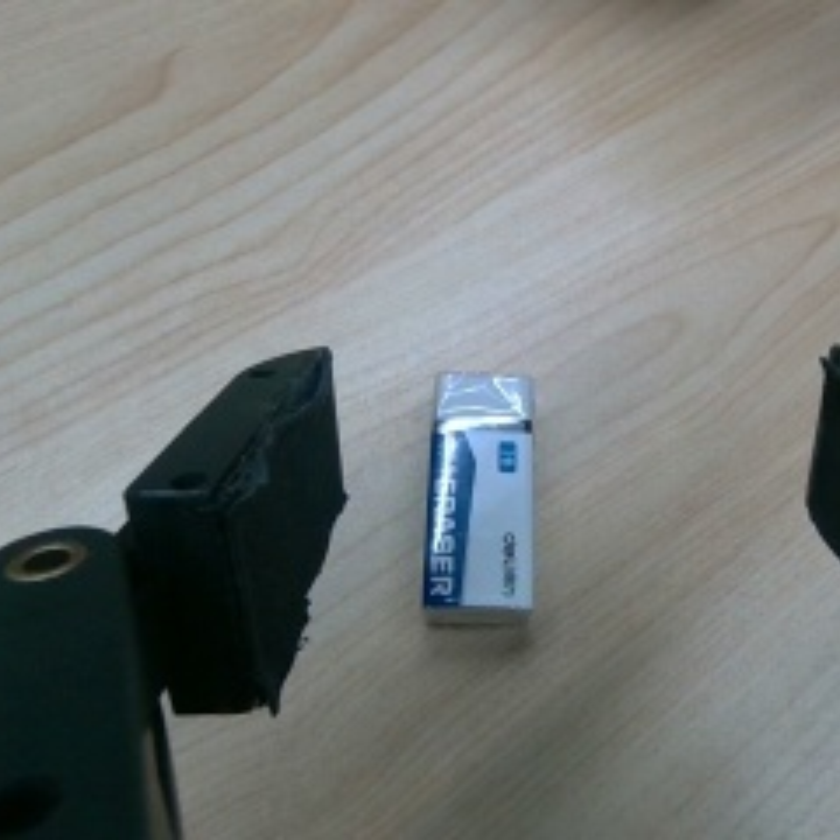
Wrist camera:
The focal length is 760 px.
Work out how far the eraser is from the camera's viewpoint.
0.13m
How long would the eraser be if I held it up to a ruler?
0.04m
